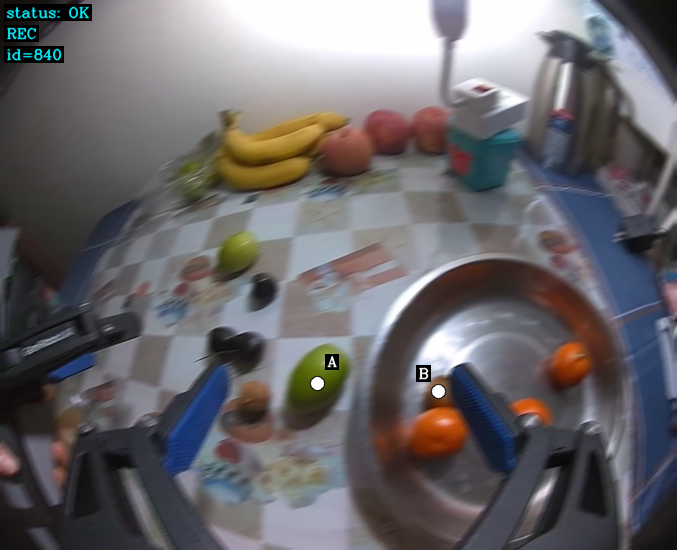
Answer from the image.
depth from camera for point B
I'd say 158 millimeters.
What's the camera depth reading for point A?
167 millimeters or so.
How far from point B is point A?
It's about 83 millimeters.
